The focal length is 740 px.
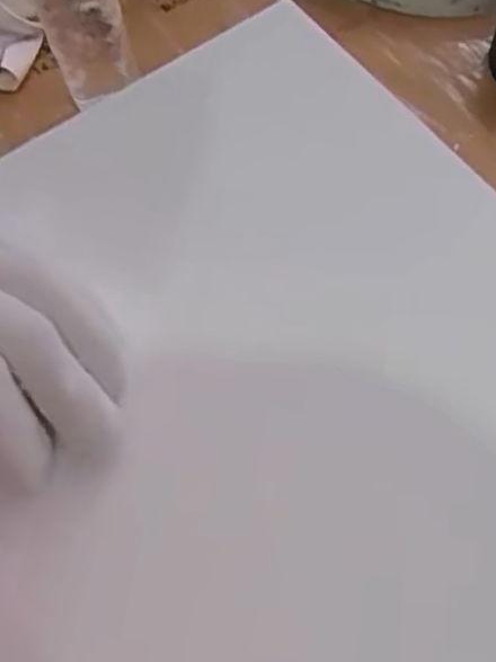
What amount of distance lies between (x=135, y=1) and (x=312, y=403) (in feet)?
1.612

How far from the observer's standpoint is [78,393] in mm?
288

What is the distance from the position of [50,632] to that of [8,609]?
0.66 inches

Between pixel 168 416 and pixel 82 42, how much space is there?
0.343 meters

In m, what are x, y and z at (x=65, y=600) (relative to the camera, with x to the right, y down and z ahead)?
(-0.064, 0.097, 0.285)

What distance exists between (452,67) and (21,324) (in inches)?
18.40

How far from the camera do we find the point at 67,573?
0.287 m

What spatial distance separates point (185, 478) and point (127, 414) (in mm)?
33

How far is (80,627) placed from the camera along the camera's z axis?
0.283 metres

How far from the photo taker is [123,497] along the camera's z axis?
0.292m

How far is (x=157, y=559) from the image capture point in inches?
11.48

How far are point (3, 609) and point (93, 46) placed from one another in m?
0.391

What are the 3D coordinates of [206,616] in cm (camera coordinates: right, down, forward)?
(-1.4, 10.7, 28.8)

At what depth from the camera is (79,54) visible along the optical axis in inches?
21.38

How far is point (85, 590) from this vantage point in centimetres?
28.6

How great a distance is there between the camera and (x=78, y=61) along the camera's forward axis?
54.8 centimetres

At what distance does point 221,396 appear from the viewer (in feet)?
0.995

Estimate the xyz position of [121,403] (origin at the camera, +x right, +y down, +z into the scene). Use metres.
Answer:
(-0.047, 0.027, 0.295)
